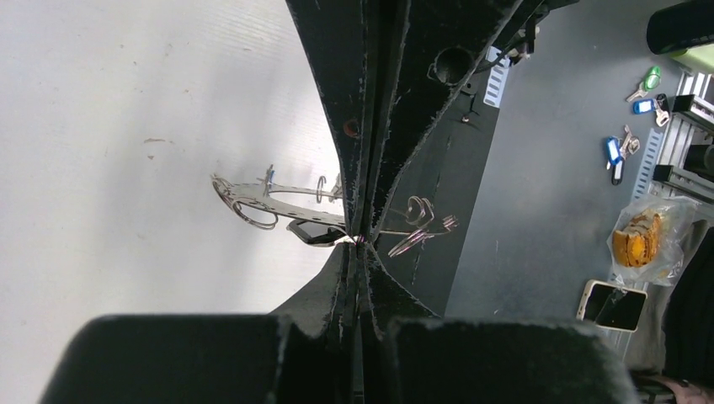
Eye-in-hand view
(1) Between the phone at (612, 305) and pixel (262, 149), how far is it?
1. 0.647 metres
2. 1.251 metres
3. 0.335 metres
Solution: 1.
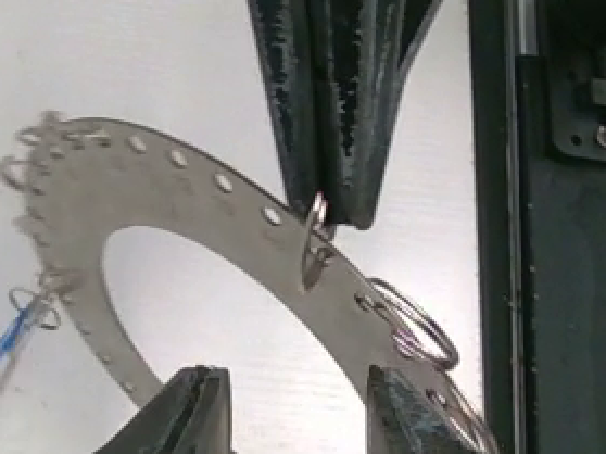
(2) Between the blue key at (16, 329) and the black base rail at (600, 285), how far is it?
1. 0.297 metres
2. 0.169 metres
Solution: 1.
